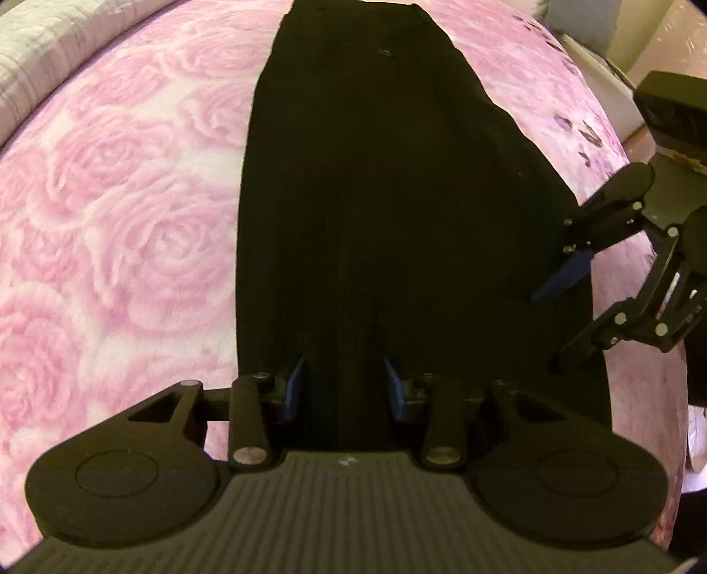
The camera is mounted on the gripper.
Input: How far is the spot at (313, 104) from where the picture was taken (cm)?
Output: 23.0 centimetres
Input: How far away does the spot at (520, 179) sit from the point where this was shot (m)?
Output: 0.240 metres
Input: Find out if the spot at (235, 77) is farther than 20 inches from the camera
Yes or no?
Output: no
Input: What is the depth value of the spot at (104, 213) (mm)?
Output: 182 millimetres
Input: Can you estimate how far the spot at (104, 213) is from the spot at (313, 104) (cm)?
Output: 18.0 centimetres
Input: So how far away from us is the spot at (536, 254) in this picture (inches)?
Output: 8.3 inches
